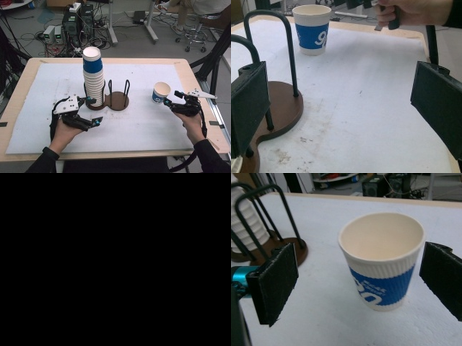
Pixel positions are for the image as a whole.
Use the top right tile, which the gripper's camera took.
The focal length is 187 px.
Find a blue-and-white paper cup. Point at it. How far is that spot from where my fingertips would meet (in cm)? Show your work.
Where the fingertips would meet: pixel (339, 81), depth ~ 11.4 cm
Blue-and-white paper cup: pixel (313, 28), depth ~ 37.2 cm
Forward = object depth - fingertip depth = 37.2 - 11.4 = 25.8 cm
Right of the fingertips ~ -2.9 cm
Down from the fingertips ~ -8.9 cm
Straight-line distance = sqrt(forward**2 + right**2 + down**2) = sqrt(25.8**2 + (-2.9)**2 + (-8.9)**2) = 27.4 cm
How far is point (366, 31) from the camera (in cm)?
53.4
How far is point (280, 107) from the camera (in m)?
0.26
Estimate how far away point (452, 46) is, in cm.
207.7
